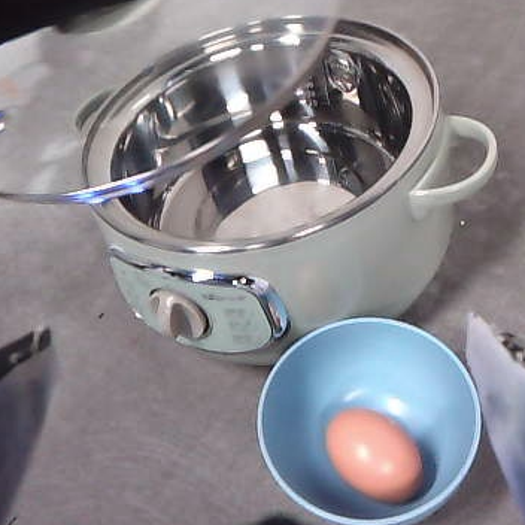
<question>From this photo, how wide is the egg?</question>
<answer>roughly 5.8 cm</answer>
